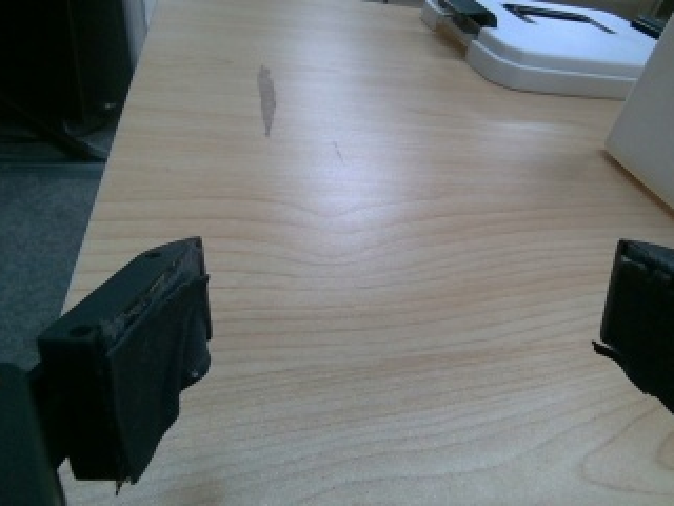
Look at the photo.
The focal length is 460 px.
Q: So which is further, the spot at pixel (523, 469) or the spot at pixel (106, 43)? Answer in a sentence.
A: Of the two, the spot at pixel (523, 469) and the spot at pixel (106, 43), the farther is the spot at pixel (106, 43).
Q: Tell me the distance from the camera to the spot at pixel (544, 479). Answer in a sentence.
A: In this image, the depth of the spot at pixel (544, 479) is roughly 13.5 centimeters.
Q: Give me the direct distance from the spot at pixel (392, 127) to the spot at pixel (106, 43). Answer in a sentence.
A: In the real scene, the spot at pixel (392, 127) and the spot at pixel (106, 43) are separated by 132.3 centimeters, point to point.
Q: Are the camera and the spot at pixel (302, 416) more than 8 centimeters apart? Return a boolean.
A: True
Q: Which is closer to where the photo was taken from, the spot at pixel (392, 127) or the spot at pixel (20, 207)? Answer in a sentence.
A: Between the spot at pixel (392, 127) and the spot at pixel (20, 207), the one closer to the camera is the spot at pixel (392, 127).
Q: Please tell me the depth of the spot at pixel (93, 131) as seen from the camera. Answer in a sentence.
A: Along the camera's viewing axis, the spot at pixel (93, 131) is 147.1 centimeters out.
